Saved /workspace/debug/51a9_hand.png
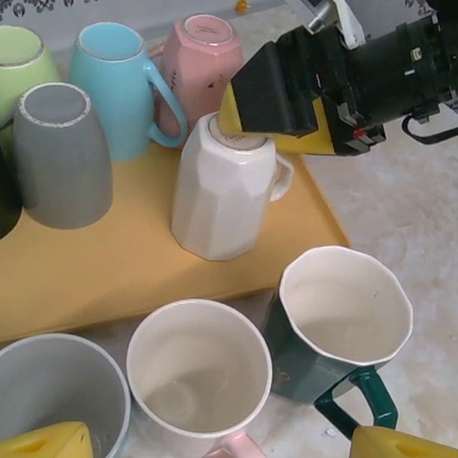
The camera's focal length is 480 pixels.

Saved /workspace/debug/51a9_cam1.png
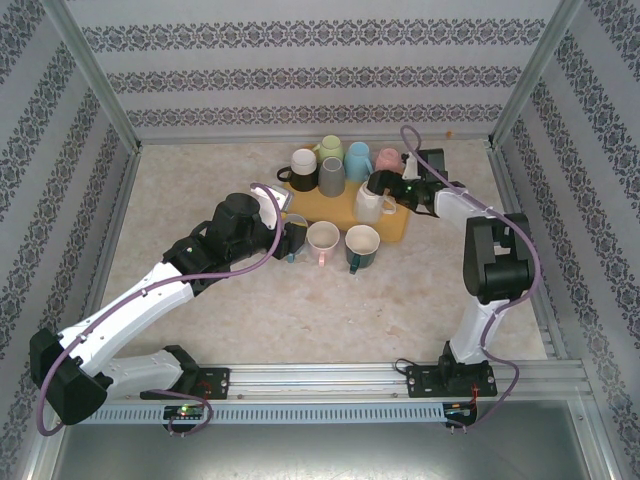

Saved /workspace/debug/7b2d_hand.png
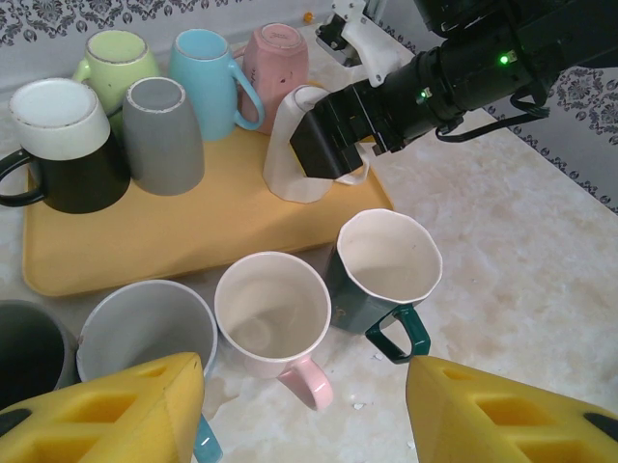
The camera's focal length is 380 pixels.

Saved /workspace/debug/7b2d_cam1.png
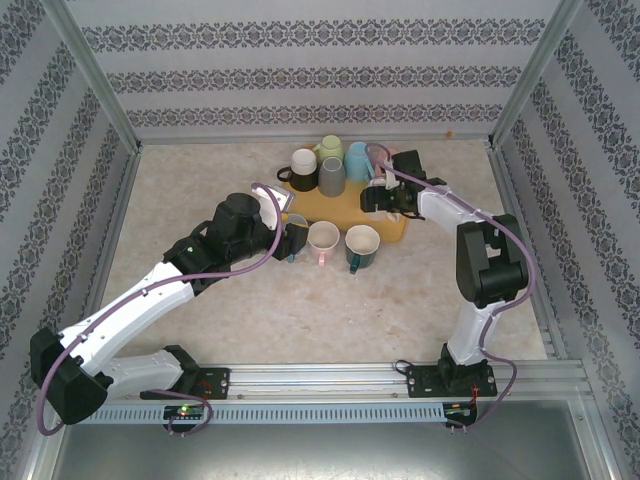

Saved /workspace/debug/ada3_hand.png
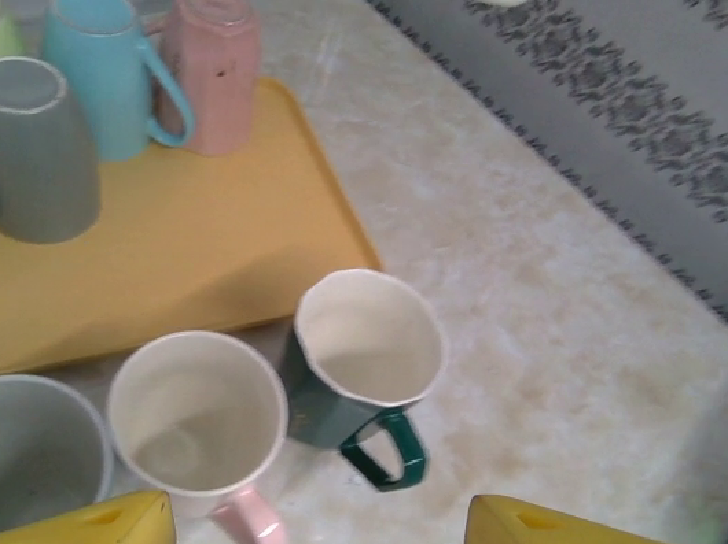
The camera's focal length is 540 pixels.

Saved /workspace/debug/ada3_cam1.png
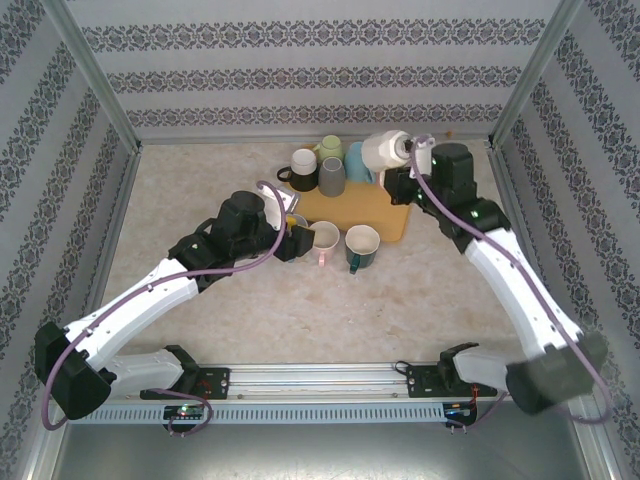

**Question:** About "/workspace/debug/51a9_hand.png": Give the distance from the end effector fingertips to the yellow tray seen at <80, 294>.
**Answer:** 31.4 cm

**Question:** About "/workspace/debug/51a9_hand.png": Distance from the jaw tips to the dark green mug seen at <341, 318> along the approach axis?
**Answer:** 22.8 cm

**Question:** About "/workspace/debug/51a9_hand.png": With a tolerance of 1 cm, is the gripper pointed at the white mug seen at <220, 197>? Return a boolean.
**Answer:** False

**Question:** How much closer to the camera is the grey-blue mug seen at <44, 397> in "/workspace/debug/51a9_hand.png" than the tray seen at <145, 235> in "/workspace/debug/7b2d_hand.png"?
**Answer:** 9.1 cm

